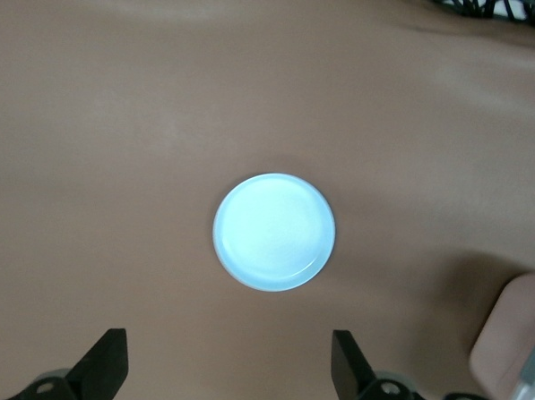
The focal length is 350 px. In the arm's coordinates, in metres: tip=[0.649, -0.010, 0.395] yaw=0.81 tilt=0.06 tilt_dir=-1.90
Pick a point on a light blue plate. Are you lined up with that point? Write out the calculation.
Light blue plate: pixel (275, 227)
Where the gripper would land: (259, 229)
Offset right in the picture: about 0.026 m
Offset up in the picture: about 0.003 m
Picture right, in the arm's axes = (cos(yaw), sin(yaw)) = (cos(0.81), sin(0.81)) = (0.689, 0.724)
Picture up, in the arm's axes = (-sin(yaw), cos(yaw)) = (-0.724, 0.689)
Move = offset right * picture right + offset up * picture up = 0.026 * (0.689, 0.724) + 0.003 * (-0.724, 0.689) = (0.016, 0.021) m
Target = tip + move = (0.649, -0.010) + (0.016, 0.021) = (0.665, 0.011) m
Distance to move = sqrt(0.016^2 + 0.021^2) = 0.026 m
Lined up (within 0.02 m)? 0.026 >= 0.02, so no
